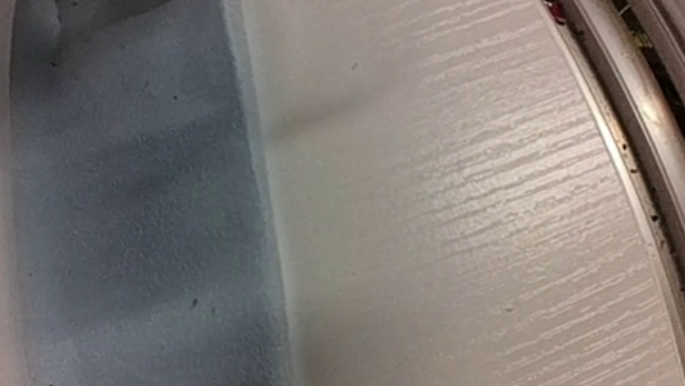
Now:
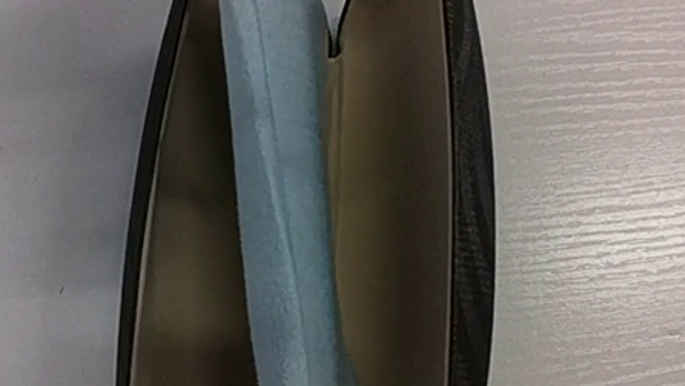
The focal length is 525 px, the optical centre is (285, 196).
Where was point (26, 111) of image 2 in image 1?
out of view
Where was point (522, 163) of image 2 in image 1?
out of view
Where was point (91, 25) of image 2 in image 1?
out of view
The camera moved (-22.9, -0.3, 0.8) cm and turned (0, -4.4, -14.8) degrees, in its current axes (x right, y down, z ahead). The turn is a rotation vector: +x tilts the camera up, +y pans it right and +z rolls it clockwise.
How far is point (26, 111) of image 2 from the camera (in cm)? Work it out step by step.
Match in image 1: out of view, so can't triangulate
Depth by eye ~ 21.9 cm
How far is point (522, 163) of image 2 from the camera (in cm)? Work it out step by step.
Match in image 1: out of view, so can't triangulate
Depth by eye ~ 15.4 cm
